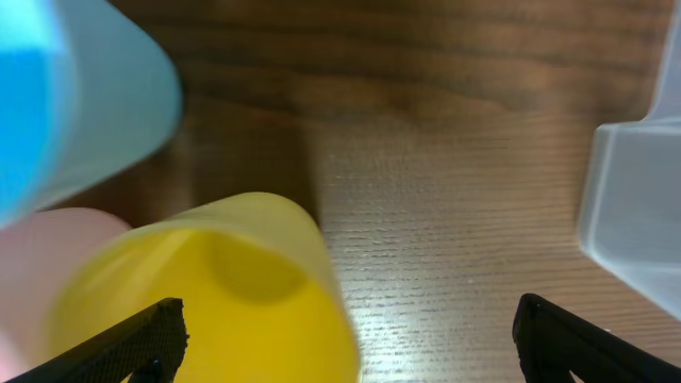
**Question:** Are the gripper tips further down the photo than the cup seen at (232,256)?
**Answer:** yes

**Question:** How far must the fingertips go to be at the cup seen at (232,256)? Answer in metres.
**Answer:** 0.08

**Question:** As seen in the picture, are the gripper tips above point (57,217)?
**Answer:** no

